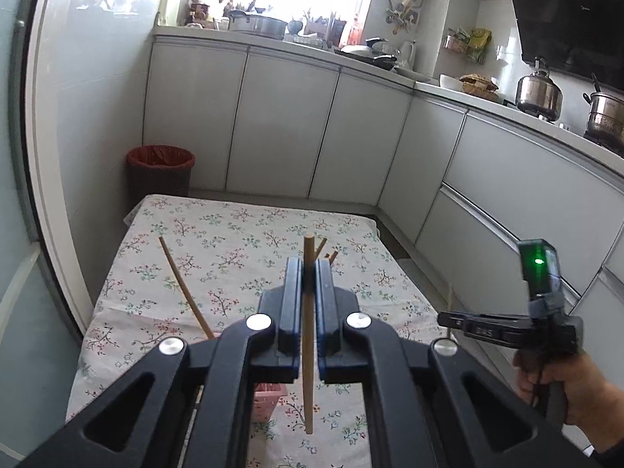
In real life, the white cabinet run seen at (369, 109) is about 63 cm long.
